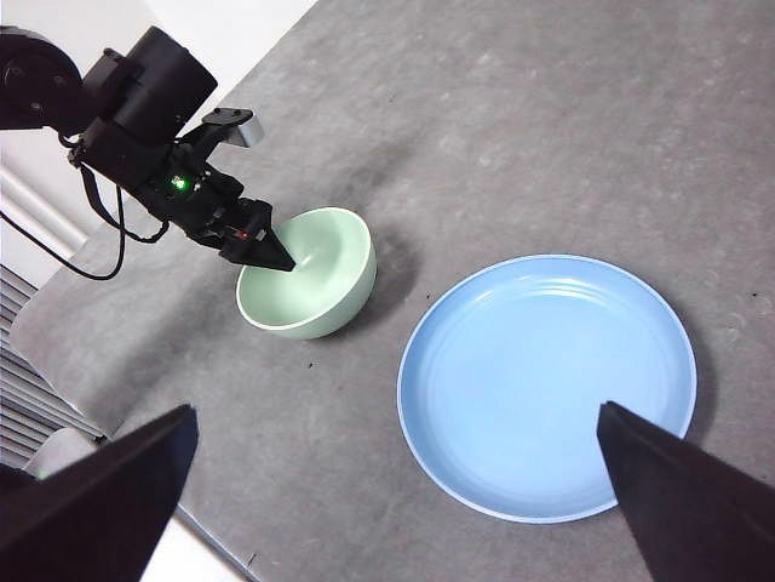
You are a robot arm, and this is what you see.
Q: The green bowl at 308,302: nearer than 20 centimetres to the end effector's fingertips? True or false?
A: false
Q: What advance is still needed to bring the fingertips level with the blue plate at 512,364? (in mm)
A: 251 millimetres
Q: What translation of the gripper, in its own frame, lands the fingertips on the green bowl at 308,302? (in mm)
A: left 86 millimetres, down 130 millimetres, forward 381 millimetres
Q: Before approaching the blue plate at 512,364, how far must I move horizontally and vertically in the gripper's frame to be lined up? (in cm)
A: right 8.5 centimetres, down 12.5 centimetres
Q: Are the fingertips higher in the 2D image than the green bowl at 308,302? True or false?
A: false
